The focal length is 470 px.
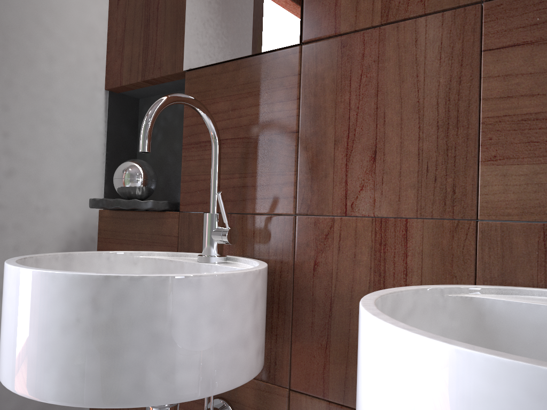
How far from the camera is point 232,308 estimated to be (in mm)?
668

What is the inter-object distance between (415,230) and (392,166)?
0.11 meters

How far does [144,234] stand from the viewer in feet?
3.71

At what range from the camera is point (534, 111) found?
0.64 meters

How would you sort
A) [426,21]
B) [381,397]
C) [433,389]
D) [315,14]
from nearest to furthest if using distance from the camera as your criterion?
[433,389] < [381,397] < [426,21] < [315,14]

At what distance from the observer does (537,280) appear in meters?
0.63

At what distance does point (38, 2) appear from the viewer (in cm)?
112

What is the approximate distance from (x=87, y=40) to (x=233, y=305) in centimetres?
90

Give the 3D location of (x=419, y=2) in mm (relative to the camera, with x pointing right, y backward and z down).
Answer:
(229, -746, -319)

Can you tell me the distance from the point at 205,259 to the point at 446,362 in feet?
2.10

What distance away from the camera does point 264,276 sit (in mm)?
759

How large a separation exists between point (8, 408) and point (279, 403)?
2.14 feet

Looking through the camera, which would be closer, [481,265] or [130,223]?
[481,265]

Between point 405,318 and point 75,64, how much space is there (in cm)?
103

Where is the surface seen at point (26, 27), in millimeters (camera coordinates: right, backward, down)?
(-572, -1098, -412)

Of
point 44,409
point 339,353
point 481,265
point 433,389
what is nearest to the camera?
point 433,389

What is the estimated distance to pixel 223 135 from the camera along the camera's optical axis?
3.25ft

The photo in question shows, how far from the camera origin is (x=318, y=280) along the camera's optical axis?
2.74 feet

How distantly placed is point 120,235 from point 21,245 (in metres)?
0.22

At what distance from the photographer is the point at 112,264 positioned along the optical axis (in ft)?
3.15

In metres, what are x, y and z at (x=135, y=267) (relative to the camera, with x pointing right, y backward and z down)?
(-0.28, -0.98, 0.13)

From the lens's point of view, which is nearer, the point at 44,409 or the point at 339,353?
the point at 339,353

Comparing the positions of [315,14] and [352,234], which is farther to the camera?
[315,14]
